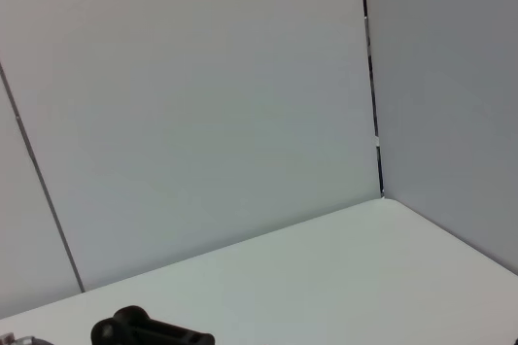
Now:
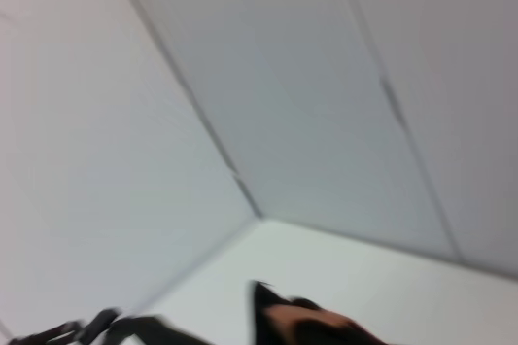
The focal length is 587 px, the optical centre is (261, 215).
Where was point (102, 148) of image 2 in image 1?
[229, 27]
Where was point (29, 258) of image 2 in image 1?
[102, 131]
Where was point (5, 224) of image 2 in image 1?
[87, 82]
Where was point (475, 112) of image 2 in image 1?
out of view
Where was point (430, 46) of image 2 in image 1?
out of view
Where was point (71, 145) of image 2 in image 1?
[194, 10]
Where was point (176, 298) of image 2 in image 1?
[250, 237]
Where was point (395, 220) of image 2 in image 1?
out of view
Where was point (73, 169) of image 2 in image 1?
[186, 42]
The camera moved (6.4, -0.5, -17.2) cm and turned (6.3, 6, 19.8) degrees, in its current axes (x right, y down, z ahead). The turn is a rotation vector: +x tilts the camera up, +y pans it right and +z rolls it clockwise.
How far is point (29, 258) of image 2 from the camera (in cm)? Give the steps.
In image 1: (102, 131)
Lens distortion: small
Without the rotation = (102, 131) rotated by (-6.3, -6, -19.8) degrees = (27, 264)
Disparity in y = 264 - 258 = 6 px, too small to triangulate
Depth ≈ 77.3 cm
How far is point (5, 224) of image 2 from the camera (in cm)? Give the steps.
In image 1: (87, 82)
Lens distortion: small
Without the rotation = (87, 82) rotated by (-6.3, -6, -19.8) degrees = (-4, 222)
Disparity in x = -4 - 5 = -9 px, too small to triangulate
Depth ≈ 75.2 cm
